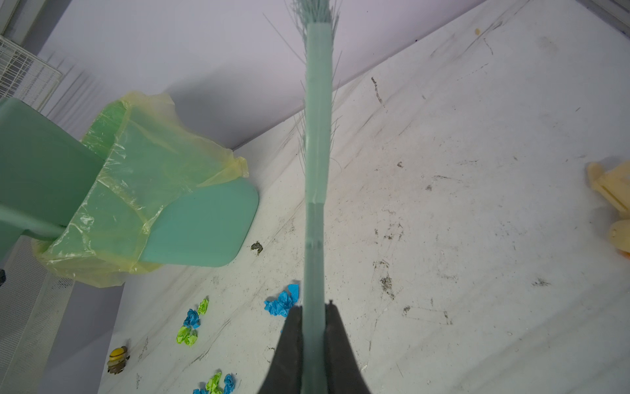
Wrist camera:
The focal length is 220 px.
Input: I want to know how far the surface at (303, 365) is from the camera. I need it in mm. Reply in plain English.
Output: Approximately 72 mm.
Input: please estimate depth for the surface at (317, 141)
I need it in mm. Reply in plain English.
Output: It's roughly 86 mm from the lens.
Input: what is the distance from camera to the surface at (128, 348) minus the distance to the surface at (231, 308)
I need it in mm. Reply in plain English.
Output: The surface at (128, 348) sits 120 mm further back.
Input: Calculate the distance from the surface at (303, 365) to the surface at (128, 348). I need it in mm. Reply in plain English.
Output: About 715 mm apart.
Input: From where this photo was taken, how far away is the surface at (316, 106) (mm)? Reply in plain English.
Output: Roughly 83 mm from the viewpoint.
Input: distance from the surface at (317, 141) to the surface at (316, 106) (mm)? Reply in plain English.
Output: The distance is about 12 mm.
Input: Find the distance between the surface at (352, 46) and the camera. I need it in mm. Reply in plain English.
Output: Roughly 445 mm from the viewpoint.
